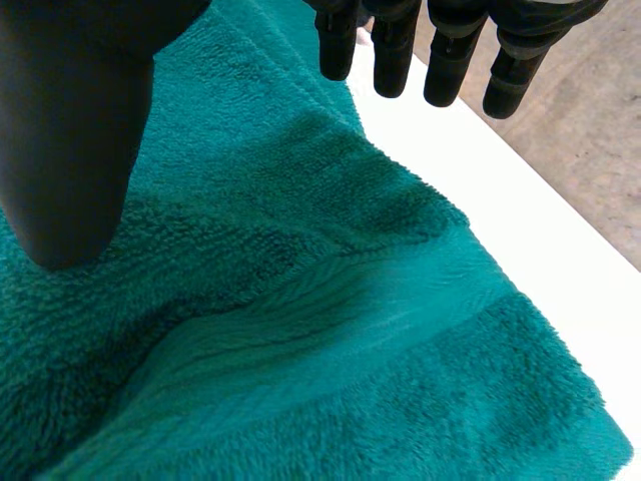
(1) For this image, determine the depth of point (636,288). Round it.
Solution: Approx. 48 cm.
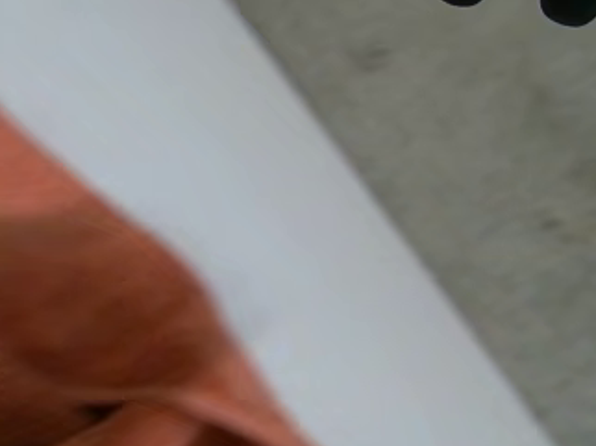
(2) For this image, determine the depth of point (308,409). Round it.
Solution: Approx. 37 cm.
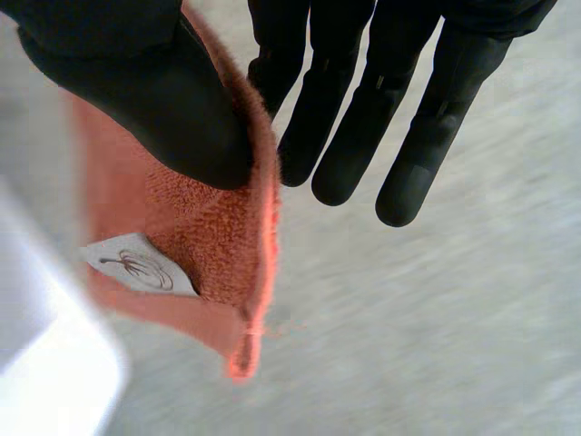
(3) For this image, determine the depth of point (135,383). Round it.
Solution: Approx. 63 cm.
